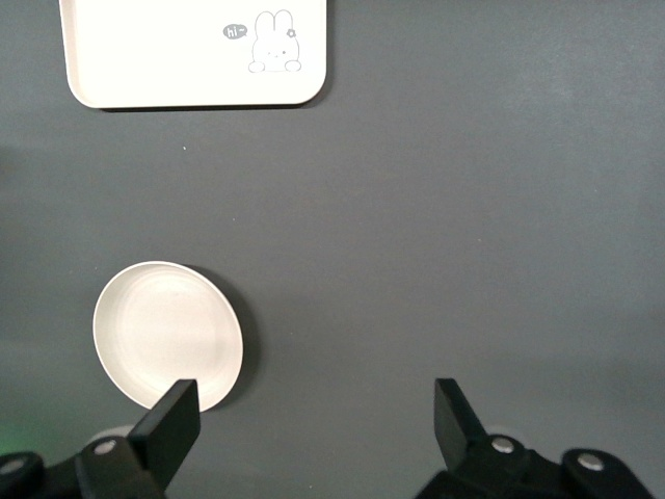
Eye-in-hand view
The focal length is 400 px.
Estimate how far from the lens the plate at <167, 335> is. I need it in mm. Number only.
510
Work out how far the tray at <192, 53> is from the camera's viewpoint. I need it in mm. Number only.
449
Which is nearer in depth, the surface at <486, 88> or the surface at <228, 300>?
surface at <486, 88>
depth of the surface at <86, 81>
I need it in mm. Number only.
472
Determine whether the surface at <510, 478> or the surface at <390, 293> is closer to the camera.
surface at <510, 478>
